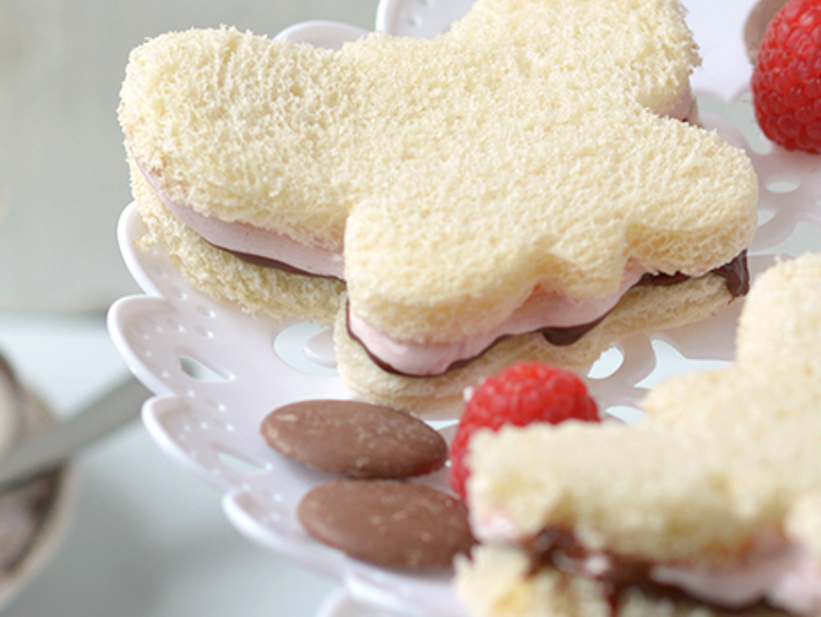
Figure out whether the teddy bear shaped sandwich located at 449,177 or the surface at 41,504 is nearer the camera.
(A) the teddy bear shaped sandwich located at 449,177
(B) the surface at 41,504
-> (A)
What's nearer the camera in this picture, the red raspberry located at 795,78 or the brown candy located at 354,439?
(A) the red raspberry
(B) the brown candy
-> (B)
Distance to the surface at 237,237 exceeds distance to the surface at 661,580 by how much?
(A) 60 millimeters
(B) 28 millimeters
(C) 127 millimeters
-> (A)
